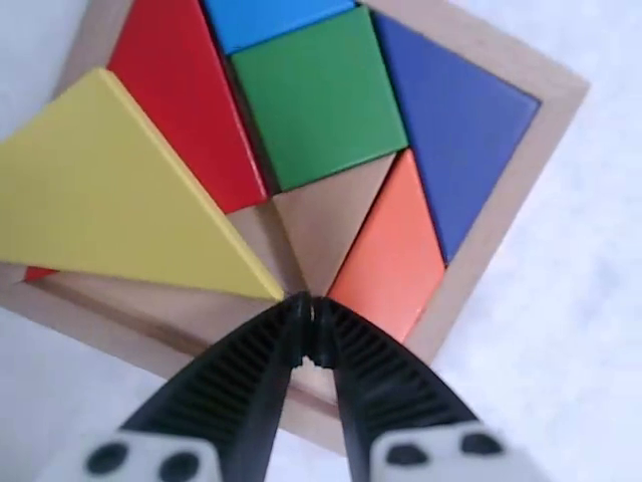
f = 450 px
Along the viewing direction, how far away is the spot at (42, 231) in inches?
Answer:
4.8 inches
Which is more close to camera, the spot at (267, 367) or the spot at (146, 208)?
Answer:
the spot at (267, 367)
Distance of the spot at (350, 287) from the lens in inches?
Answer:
4.9 inches
